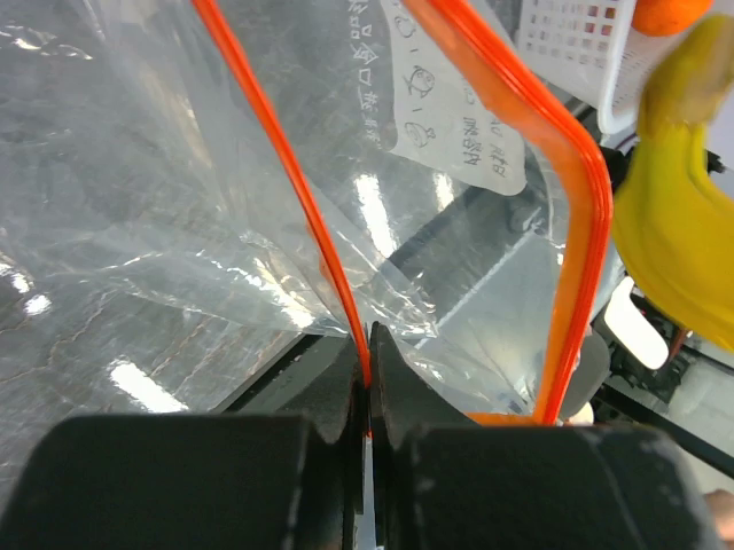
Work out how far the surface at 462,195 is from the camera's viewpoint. 16.3 inches
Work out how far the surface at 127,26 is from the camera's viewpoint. 7.7 inches
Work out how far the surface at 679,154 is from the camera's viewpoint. 6.9 inches
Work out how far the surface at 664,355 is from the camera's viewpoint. 108.7 inches
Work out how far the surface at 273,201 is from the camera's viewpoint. 11.2 inches
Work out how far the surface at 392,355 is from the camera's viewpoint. 4.5 inches
